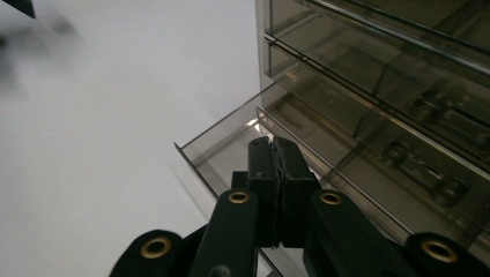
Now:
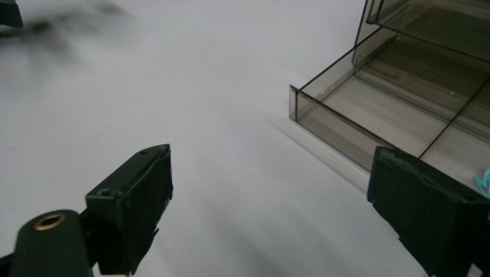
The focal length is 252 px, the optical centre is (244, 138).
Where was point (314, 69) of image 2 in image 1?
[227, 111]
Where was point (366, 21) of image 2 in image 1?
[264, 73]
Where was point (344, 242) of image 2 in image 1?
out of view
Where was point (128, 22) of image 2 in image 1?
[76, 43]
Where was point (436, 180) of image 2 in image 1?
on the gripper
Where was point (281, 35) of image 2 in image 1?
[209, 69]
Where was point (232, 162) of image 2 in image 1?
[126, 208]
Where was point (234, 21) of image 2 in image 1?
[172, 49]
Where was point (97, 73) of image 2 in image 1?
[34, 101]
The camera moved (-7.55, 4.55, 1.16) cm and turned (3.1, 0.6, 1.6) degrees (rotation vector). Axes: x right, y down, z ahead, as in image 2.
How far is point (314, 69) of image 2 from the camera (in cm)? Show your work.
In image 1: (227, 111)
Lens distortion: small
Corrected for the turn = (227, 111) rotated by (-3.1, -0.6, -1.6) degrees = (224, 125)
Disparity in x = 224 - 314 = -90 px
Pixels from centre = 224 - 244 = -20 px
Depth = (focal length * move right - pixels from centre * move ahead) / disparity = (252 * (-7.55) - (-20) * 1.16) / (-90) = (-1902.6 - (-23.2)) / (-90) = -1879.4 / (-90) = 20.9 cm
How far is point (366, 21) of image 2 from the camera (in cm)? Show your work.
In image 1: (264, 73)
Lens distortion: small
Corrected for the turn = (264, 73) rotated by (-3.1, -0.6, -1.6) degrees = (260, 87)
Disparity in x = 260 - 366 = -106 px
Pixels from centre = 260 - 244 = 16 px
Depth = (focal length * move right - pixels from centre * move ahead) / disparity = (252 * (-7.55) - 16 * 1.16) / (-106) = (-1902.6 - 18.56) / (-106) = -1921.16 / (-106) = 18.1 cm
